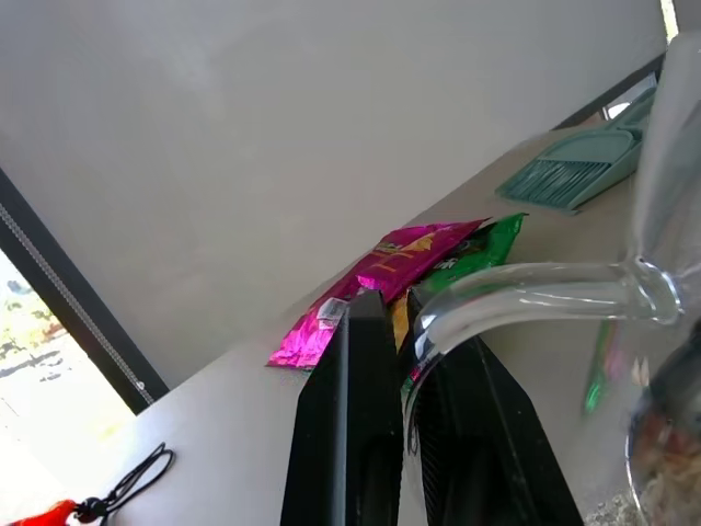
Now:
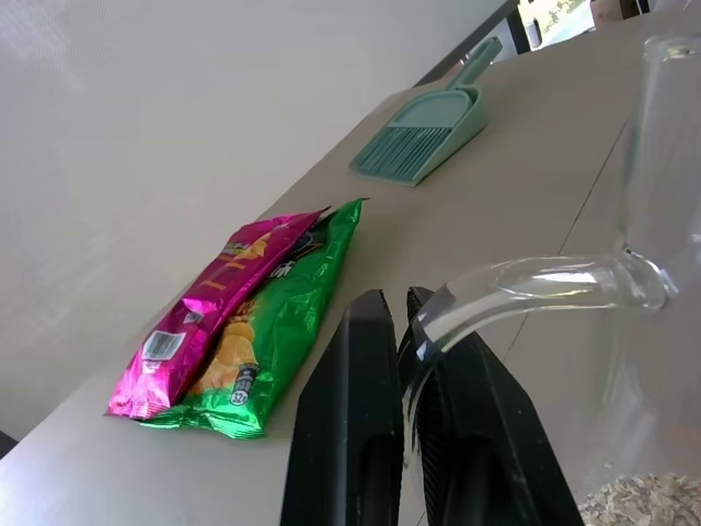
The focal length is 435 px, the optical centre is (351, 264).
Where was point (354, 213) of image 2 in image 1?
[515, 224]
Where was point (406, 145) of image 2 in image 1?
[560, 176]
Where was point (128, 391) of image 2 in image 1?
[295, 347]
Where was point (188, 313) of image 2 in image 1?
[361, 287]
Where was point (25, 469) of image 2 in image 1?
[196, 398]
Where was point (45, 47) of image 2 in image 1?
[254, 68]
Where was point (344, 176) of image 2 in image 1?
[491, 200]
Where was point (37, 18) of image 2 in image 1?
[254, 46]
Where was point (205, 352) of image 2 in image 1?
hidden
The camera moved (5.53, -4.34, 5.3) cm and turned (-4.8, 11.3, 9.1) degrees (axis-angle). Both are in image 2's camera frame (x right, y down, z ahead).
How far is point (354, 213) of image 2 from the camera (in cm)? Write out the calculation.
Same point in image 1: (515, 224)
Lens distortion: small
Without the rotation = (515, 224) rotated by (4.8, -11.3, -9.1) degrees = (414, 172)
Disparity in x = 414 - 354 = 60 px
Pixels from centre = 414 - 351 = 63 px
Depth = (focal length · move right - pixels from centre · move ahead) / disparity = (435 · 5.53 - 63 · 5.3) / 60 = (2405.55 - 333.9) / 60 = 2071.65 / 60 = 34.5 cm
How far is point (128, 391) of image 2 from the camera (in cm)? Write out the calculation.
Same point in image 1: (295, 347)
Lens distortion: small
Without the rotation = (295, 347) rotated by (4.8, -11.3, -9.1) degrees = (218, 327)
Disparity in x = 218 - 128 = 90 px
Pixels from centre = 218 - 351 = -133 px
Depth = (focal length · move right - pixels from centre · move ahead) / disparity = (435 · 5.53 - (-133) · 5.3) / 90 = (2405.55 - (-704.9)) / 90 = 3110.45 / 90 = 34.6 cm
